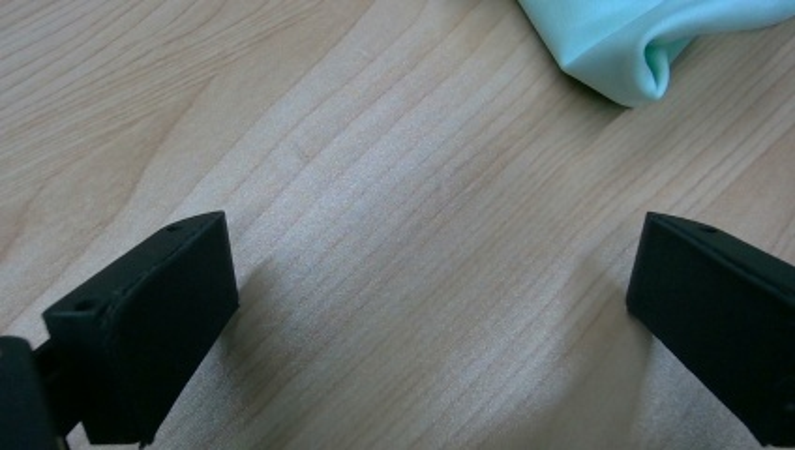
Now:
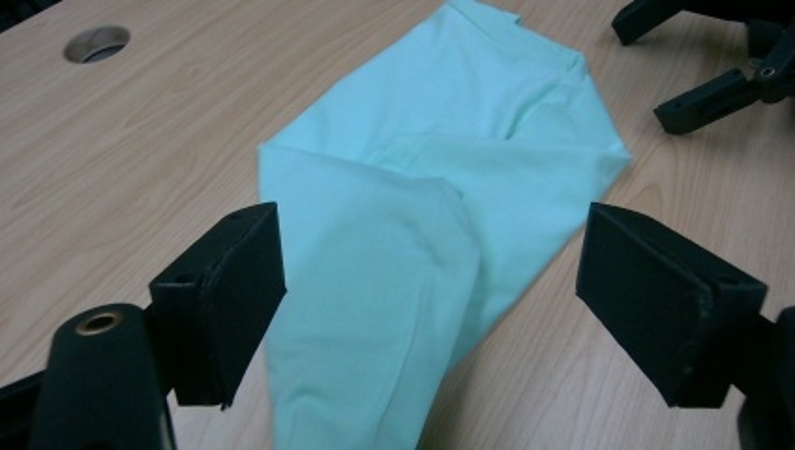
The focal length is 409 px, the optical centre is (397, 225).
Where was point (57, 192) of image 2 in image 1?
out of view
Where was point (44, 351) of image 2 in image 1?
out of view
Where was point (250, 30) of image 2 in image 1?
out of view
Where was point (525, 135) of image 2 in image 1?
out of view
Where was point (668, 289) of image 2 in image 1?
on the gripper
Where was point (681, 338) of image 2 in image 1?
on the gripper
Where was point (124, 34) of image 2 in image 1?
out of view
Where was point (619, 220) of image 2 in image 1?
on the gripper
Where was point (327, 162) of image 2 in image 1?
out of view
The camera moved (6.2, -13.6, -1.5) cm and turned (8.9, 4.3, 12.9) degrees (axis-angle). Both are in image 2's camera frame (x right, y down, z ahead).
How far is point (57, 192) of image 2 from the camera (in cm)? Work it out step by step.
Same point in image 1: out of view, so can't triangulate
Depth ≈ 23.5 cm
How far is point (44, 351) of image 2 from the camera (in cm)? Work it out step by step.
Same point in image 1: out of view, so can't triangulate
Depth ≈ 18.3 cm
